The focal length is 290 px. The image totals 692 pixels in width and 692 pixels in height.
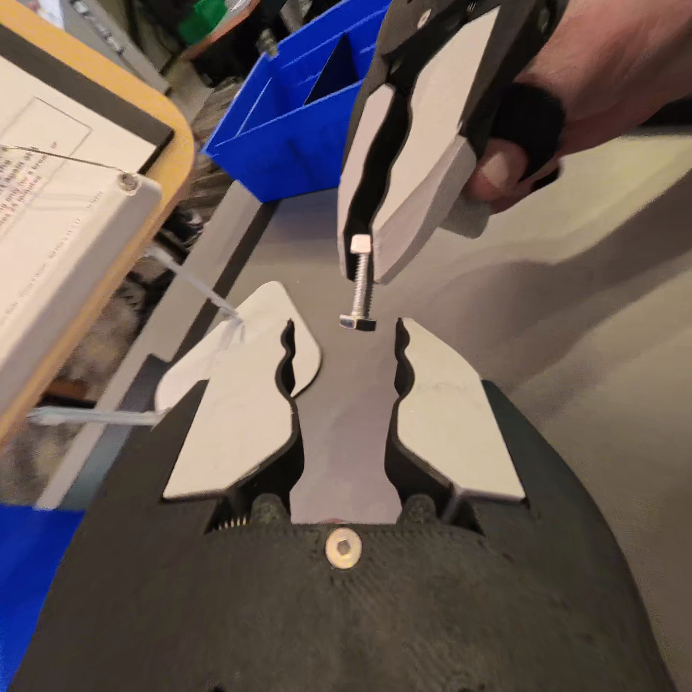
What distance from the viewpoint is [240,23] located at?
1.725 metres

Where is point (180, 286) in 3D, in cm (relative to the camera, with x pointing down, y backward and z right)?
(-10.1, -49.6, -28.4)

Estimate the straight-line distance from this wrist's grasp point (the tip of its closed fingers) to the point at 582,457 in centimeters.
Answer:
15.1

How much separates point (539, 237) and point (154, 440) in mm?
271

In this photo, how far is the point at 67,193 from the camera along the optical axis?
188 millimetres

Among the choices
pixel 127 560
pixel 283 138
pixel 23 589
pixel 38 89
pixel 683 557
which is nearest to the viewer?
pixel 127 560

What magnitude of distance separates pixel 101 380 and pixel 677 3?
2861 millimetres

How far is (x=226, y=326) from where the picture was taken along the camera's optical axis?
0.367 metres

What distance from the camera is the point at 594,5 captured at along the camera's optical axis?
10.4 cm

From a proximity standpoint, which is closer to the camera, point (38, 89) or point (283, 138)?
point (38, 89)

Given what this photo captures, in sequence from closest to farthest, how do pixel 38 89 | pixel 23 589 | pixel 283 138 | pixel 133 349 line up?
pixel 38 89, pixel 23 589, pixel 283 138, pixel 133 349

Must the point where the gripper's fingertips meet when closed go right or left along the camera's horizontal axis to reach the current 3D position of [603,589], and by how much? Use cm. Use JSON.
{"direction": "right", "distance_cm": 4.2}

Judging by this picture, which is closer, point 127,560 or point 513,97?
point 127,560

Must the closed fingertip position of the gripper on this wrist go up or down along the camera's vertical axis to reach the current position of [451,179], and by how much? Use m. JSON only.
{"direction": "up", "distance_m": 0.048}

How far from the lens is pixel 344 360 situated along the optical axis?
0.877 feet

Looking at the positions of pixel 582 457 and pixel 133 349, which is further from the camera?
pixel 133 349

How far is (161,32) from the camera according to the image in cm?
448.5

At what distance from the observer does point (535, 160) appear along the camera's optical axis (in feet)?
0.375

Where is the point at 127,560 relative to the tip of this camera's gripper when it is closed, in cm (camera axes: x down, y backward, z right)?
(4.8, 9.2, -3.8)

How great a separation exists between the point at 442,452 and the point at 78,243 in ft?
0.743

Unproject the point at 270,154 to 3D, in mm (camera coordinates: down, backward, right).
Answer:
(-238, -362, -94)

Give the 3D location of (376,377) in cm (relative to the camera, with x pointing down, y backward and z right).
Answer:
(2.6, -24.4, 2.6)

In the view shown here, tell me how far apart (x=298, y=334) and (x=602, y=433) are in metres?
0.248

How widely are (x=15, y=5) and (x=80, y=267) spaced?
0.193 meters

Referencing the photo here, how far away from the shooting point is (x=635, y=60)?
0.113 metres

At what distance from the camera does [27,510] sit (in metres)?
0.314

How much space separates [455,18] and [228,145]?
34.3cm
